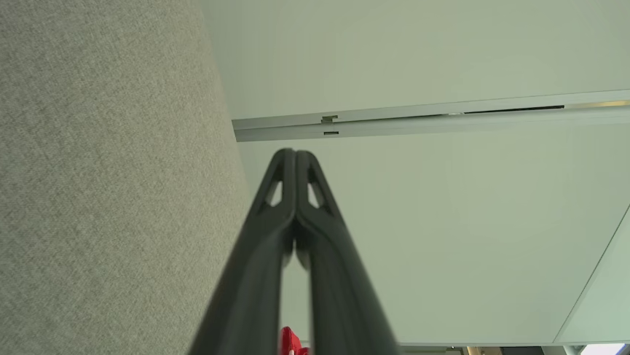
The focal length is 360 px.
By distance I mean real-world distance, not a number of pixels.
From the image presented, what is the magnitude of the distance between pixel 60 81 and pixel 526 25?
0.686 metres

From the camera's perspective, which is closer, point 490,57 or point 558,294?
point 490,57

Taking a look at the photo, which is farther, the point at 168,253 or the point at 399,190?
the point at 399,190

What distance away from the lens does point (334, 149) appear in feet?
2.687

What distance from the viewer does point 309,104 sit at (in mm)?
746

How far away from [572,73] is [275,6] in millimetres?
544

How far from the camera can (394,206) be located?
2.997 ft

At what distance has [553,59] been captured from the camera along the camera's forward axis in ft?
2.126

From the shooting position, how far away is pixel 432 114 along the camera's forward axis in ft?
2.464

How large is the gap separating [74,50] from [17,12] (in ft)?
0.108

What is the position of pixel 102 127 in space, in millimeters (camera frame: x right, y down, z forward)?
(-114, -26, 182)

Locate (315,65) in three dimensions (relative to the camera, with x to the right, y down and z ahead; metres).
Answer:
(0.002, -0.212, 0.676)

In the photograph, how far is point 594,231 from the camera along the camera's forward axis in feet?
2.968

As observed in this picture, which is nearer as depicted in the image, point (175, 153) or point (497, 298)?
point (175, 153)

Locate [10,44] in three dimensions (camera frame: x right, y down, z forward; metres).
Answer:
(-0.122, -0.053, 0.127)

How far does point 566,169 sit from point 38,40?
3.041ft

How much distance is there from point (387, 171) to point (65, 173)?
2.457ft

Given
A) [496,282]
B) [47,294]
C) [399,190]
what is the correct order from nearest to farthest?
[47,294] → [399,190] → [496,282]

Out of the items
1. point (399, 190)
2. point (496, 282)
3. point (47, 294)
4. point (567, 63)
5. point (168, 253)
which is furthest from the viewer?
point (496, 282)

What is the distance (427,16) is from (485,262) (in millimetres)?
699

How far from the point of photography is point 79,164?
16.6cm

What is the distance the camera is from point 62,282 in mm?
157

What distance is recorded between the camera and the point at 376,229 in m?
0.968
